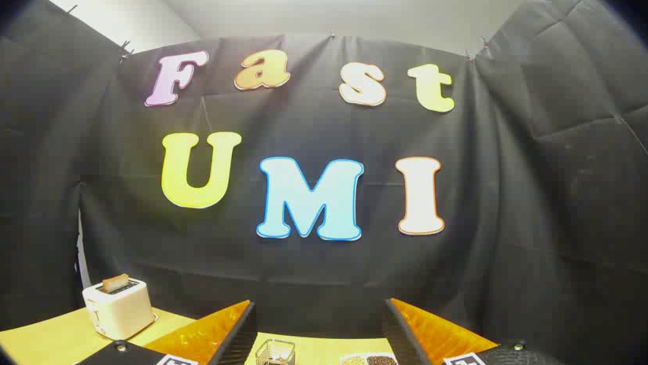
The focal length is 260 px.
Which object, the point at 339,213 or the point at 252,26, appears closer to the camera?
the point at 339,213

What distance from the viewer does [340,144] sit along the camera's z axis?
2.773 ft

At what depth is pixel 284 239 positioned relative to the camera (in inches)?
30.81

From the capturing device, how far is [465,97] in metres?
0.882

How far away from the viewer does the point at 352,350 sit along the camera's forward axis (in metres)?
0.568

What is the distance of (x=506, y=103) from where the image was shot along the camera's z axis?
76.0 cm

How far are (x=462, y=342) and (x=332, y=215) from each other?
2.362ft

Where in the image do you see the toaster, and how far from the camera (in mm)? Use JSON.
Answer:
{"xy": [118, 309], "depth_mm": 418}

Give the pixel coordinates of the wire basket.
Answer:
(274, 361)

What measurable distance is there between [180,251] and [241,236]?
9.78 inches

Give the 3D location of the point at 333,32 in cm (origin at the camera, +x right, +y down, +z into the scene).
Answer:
(4.9, -79.6, 99.9)

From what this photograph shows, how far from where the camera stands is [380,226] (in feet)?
2.589

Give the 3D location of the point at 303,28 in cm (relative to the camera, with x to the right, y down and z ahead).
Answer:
(-9.2, -83.9, 101.2)

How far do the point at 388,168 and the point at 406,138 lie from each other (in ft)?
0.479

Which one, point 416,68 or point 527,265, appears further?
point 416,68

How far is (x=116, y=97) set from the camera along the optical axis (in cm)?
91.0

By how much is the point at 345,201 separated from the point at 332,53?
0.688 meters

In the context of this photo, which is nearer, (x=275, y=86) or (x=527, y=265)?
(x=527, y=265)

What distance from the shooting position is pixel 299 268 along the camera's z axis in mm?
763
